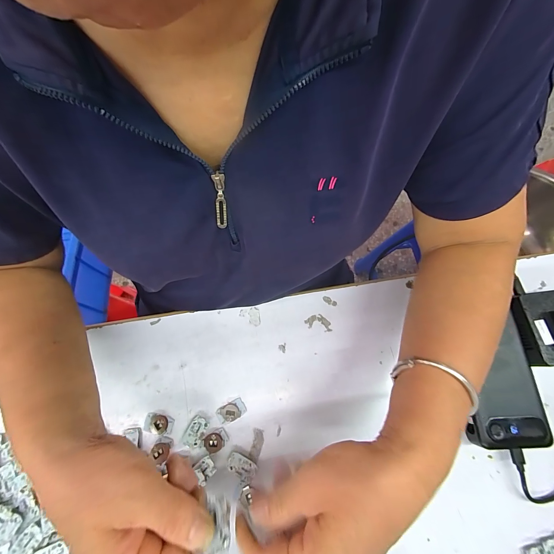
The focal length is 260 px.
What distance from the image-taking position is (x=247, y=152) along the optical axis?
0.18 m

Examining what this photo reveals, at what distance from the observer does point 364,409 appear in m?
0.28

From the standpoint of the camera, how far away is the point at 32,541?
0.773 feet

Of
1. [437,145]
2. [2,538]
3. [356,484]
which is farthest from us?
[2,538]

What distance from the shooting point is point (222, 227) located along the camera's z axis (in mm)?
225

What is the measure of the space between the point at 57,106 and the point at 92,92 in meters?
0.03

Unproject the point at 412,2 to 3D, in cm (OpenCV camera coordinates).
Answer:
(6.5, -13.2, 12.6)

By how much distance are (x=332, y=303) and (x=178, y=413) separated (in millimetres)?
214

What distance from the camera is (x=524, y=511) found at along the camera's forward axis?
26.0cm

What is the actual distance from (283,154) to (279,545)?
0.25 m

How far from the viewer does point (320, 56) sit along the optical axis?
0.459 feet

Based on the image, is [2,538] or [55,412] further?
[2,538]

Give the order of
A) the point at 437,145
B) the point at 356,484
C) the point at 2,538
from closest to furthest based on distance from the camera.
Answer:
the point at 356,484, the point at 437,145, the point at 2,538

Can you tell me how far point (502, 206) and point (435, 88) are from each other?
11.0cm

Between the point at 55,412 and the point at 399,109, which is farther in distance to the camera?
the point at 55,412

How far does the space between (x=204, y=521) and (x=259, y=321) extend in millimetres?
182

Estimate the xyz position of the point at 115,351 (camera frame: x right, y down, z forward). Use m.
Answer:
(-0.189, 0.087, 0.309)

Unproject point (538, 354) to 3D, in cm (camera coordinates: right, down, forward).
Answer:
(27.5, 8.2, 27.7)

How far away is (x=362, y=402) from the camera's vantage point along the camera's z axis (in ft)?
0.94

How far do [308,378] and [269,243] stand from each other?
166 millimetres

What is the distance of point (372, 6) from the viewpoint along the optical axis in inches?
4.94

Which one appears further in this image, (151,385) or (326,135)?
(151,385)

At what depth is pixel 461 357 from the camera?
19.2 centimetres
